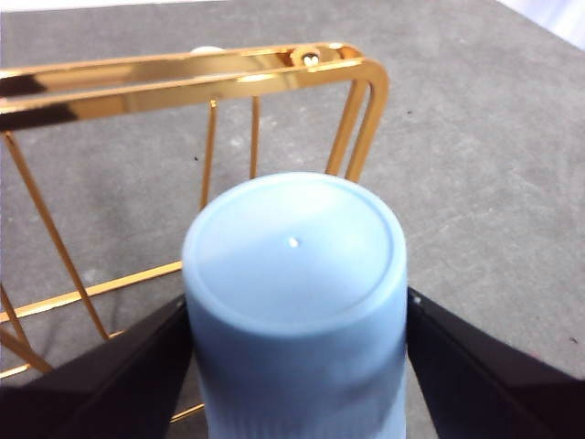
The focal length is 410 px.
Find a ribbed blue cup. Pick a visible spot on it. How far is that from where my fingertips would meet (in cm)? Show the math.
Where the fingertips would meet: pixel (299, 303), depth ≈ 13.3 cm
Ribbed blue cup: pixel (295, 255), depth ≈ 9.9 cm
Ahead = object depth - fingertip depth = 9.9 - 13.3 = -3.4 cm
Right of the fingertips ≈ -0.1 cm
Down from the fingertips ≈ -1.8 cm
Distance = √(ahead² + right² + down²) = √((-3.4)² + (-0.1)² + (-1.8)²) = 3.8 cm
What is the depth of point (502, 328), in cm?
27.7
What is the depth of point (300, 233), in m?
0.104
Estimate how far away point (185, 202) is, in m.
0.308
